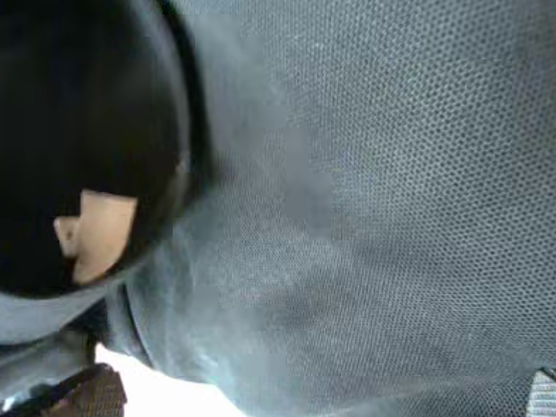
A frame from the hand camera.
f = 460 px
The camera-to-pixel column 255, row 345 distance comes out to 153 millimeters.
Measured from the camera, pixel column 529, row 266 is 83 millimeters away.
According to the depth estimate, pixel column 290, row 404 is 150 millimeters from the camera.
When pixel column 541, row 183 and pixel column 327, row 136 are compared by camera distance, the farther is pixel column 327, row 136.
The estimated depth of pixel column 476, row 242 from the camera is 89 millimeters.
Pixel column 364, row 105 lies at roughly 97 millimeters from the camera.
